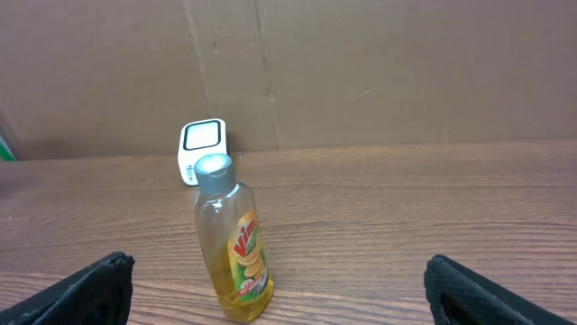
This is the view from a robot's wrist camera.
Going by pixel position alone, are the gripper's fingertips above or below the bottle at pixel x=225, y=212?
Below.
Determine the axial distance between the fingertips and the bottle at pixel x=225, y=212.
12.9 cm.
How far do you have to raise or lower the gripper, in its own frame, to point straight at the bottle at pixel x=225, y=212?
Down: 6.7 cm.
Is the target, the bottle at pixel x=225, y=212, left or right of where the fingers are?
Left.
